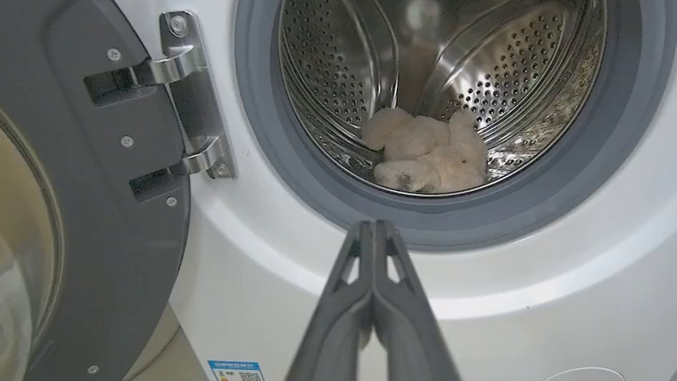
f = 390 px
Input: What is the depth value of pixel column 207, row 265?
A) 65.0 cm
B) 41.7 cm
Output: B
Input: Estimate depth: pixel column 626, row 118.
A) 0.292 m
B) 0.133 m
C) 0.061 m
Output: A
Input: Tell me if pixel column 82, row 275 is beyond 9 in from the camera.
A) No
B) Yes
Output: B
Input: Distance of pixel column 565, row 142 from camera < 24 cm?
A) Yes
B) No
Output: B
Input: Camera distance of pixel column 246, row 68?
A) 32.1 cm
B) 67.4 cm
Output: A
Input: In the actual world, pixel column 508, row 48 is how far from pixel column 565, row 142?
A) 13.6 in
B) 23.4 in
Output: A
